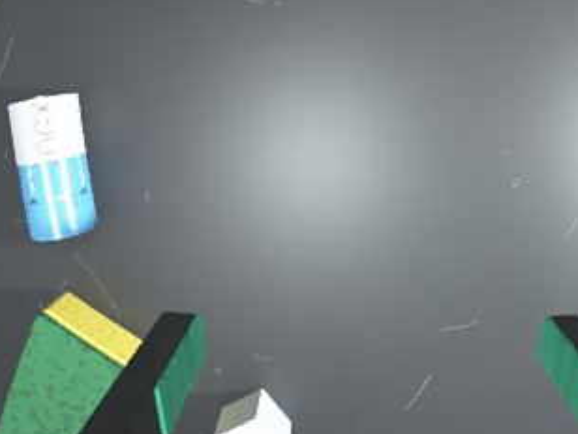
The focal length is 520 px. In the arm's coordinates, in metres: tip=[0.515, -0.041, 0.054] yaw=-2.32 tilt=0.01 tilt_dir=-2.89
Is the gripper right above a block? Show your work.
Block: pixel (254, 431)
Going straight down, the gripper lands at: (359, 232)
Offset right in the image ≈ -0.049 m
Offset up in the image ≈ -0.094 m
Image right, in the arm's axes = (cos(yaw), sin(yaw)) = (cos(-2.32), sin(-2.32)) = (-0.681, -0.732)
Image up, in the arm's axes = (-sin(yaw), cos(yaw)) = (0.732, -0.681)
Move = offset right × image right + offset up × image up = -0.049 × (-0.681, -0.732) + (-0.094) × (0.732, -0.681) = (-0.035, 0.100) m
Target = tip + move = (0.515, -0.041) + (-0.035, 0.100) = (0.480, 0.059) m
Distance to move = √((-0.035)² + 0.100²) = 0.106 m
Lined up (within 0.02 m)? 0.106 ≥ 0.02, so no
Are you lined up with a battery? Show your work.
Battery: pixel (53, 166)
Going straight down, the gripper lands at: (359, 232)
Offset right in the image ≈ -0.131 m
Offset up in the image ≈ 0.035 m
Image right, in the arm's axes = (cos(yaw), sin(yaw)) = (cos(-2.32), sin(-2.32)) = (-0.681, -0.732)
Image up, in the arm's axes = (-sin(yaw), cos(yaw)) = (0.732, -0.681)
Move = offset right × image right + offset up × image up = -0.131 × (-0.681, -0.732) + 0.035 × (0.732, -0.681) = (0.115, 0.072) m
Target = tip + move = (0.515, -0.041) + (0.115, 0.072) = (0.630, 0.031) m
Distance to move = √(0.115² + 0.072²) = 0.136 m
Lined up (within 0.02 m)? 0.136 ≥ 0.02, so no
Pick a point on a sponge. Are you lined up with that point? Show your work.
Sponge: pixel (59, 382)
Going straight down, the gripper lands at: (359, 232)
Offset right in the image ≈ -0.146 m
Offset up in the image ≈ -0.070 m
Image right, in the arm's axes = (cos(yaw), sin(yaw)) = (cos(-2.32), sin(-2.32)) = (-0.681, -0.732)
Image up, in the arm's axes = (-sin(yaw), cos(yaw)) = (0.732, -0.681)
Move = offset right × image right + offset up × image up = -0.146 × (-0.681, -0.732) + (-0.070) × (0.732, -0.681) = (0.048, 0.155) m
Target = tip + move = (0.515, -0.041) + (0.048, 0.155) = (0.563, 0.114) m
Distance to move = √(0.048² + 0.155²) = 0.162 m
Lined up (within 0.02 m)? 0.162 ≥ 0.02, so no
